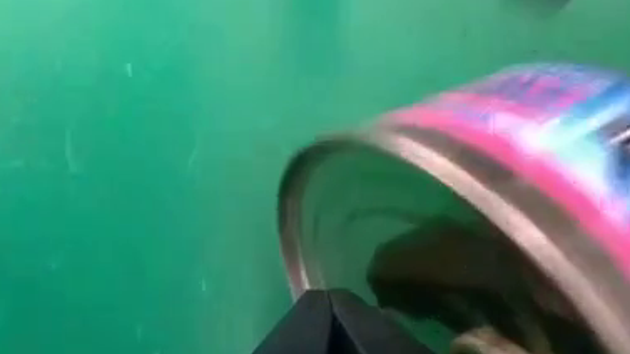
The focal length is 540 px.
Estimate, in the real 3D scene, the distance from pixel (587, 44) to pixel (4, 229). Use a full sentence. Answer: Pixel (587, 44) and pixel (4, 229) are 7.9 inches apart.
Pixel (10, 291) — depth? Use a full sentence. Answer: Looking through the camera, pixel (10, 291) is about 5.3 inches away.
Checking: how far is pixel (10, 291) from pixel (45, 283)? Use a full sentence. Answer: Measured in 3D, the distance from pixel (10, 291) to pixel (45, 283) is 0.4 inches.
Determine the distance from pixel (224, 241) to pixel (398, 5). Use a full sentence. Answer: The straight-line distance between pixel (224, 241) and pixel (398, 5) is 4.4 inches.
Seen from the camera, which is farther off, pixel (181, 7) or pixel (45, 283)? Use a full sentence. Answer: Of pixel (181, 7) and pixel (45, 283), the one farther from the camera is pixel (181, 7).
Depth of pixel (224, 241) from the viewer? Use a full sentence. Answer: Pixel (224, 241) lies at roughly 5.8 inches from the camera.
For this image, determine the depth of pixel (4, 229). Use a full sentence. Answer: Seen from the camera, pixel (4, 229) lies at a depth of 5.6 inches.
